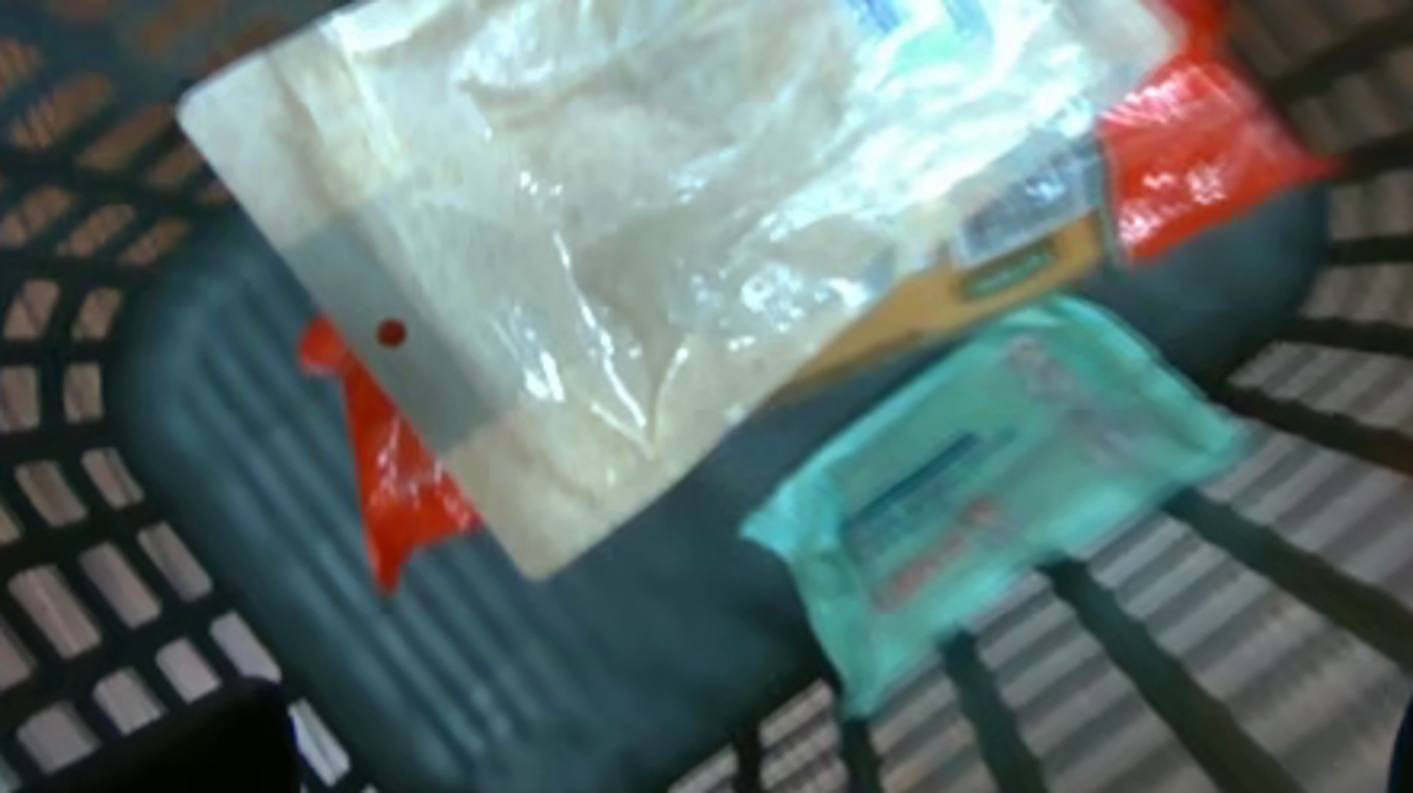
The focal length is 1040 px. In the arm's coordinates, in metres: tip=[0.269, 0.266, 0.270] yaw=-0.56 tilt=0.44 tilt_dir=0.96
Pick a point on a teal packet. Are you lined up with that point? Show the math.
Teal packet: at (1053, 433)
Going straight down, the gripper lands at: (805, 465)
Error right in the image ≈ 0.072 m
Error up in the image ≈ 0.013 m
Image right, in the arm's axes = (cos(yaw), sin(yaw)) = (cos(-0.56), sin(-0.56)) = (0.847, -0.531)
Image up, in the arm's axes = (-sin(yaw), cos(yaw)) = (0.531, 0.847)
Move = error right × image right + error up × image up = 0.072 × (0.847, -0.531) + 0.013 × (0.531, 0.847) = (0.068, -0.027) m
Goal = tip + move = (0.269, 0.266) + (0.068, -0.027) = (0.337, 0.239) m
Length of the move = √(0.068² + (-0.027)²) = 0.073 m
Lined up (within 0.02 m)? 0.073 ≥ 0.02, so no
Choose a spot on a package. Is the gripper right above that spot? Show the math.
Package: at (612, 151)
Going straight down, the gripper lands at: (805, 465)
Error right in the image ≈ -0.053 m
Error up in the image ≈ 0.088 m
Image right, in the arm's axes = (cos(yaw), sin(yaw)) = (cos(-0.56), sin(-0.56)) = (0.847, -0.531)
Image up, in the arm's axes = (-sin(yaw), cos(yaw)) = (0.531, 0.847)
Move = error right × image right + error up × image up = -0.053 × (0.847, -0.531) + 0.088 × (0.531, 0.847) = (0.002, 0.103) m
Goal = tip + move = (0.269, 0.266) + (0.002, 0.103) = (0.271, 0.369) m
Length of the move = √(0.002² + 0.103²) = 0.103 m
Lined up (within 0.02 m)? 0.103 ≥ 0.02, so no
